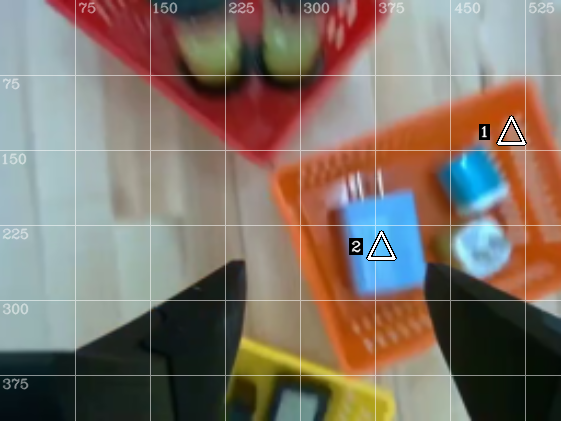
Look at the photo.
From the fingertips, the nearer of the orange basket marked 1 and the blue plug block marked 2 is the blue plug block.
